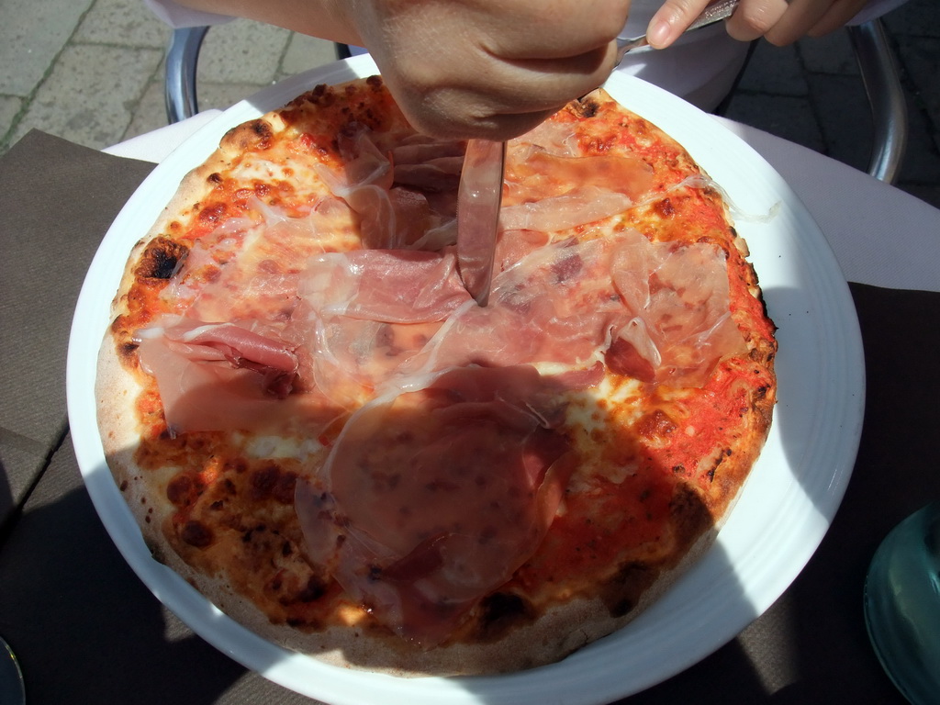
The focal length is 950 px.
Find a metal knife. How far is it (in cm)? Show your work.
Pixel: (479, 214)
Edges: (477, 303), (483, 139)
Size in the image = √((483 − 477)² + (303 − 139)²) = 164 px
Real size ≈ 7.8 cm
Distance from the camera = focal length × real size / size in the image = 950 × 7.8 / 164 = 45.2 cm
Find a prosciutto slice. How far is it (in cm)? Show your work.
Pixel: (439, 496)
Edges: (345, 589), (552, 381)
Size in the image = √((552 − 345)² + (589 − 381)²) = 293 px
Real size ≈ 13.1 cm
Distance from the camera = focal length × real size / size in the image = 950 × 13.1 / 293 = 42.5 cm
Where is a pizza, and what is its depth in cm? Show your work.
Pixel: (430, 391)
Edges: (101, 400), (773, 367)
Size in the image = √((773 − 101)² + (400 − 367)²) = 673 px
Real size ≈ 32.0 cm
Distance from the camera = focal length × real size / size in the image = 950 × 32.0 / 673 = 45.2 cm
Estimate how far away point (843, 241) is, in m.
0.529
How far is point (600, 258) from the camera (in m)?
0.500
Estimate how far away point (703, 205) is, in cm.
50.4
